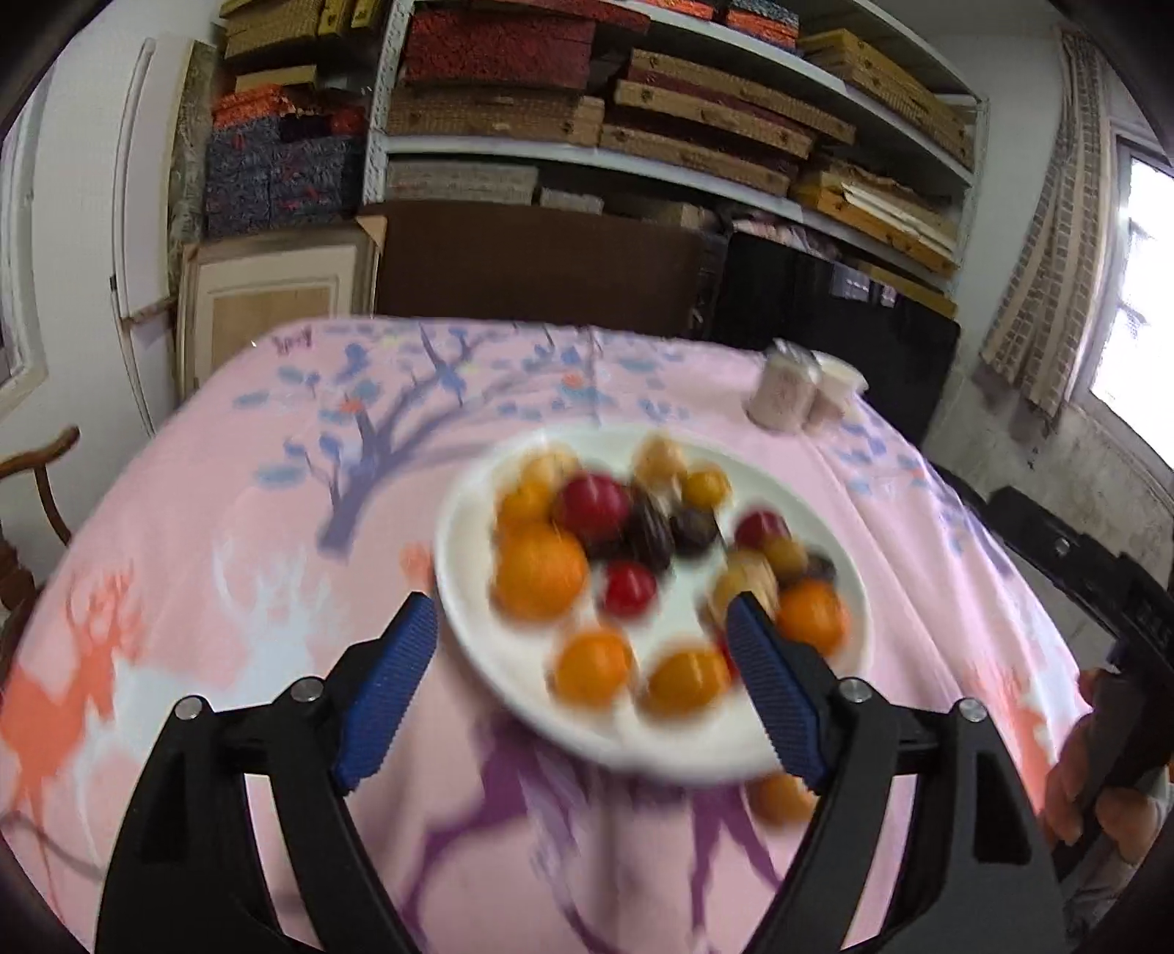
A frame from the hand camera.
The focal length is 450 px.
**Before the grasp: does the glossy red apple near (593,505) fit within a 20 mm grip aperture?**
no

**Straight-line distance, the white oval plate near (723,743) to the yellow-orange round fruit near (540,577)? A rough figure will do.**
118 mm

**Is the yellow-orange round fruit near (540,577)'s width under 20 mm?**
no

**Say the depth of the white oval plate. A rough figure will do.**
176 mm

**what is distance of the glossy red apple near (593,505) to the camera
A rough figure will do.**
221 mm

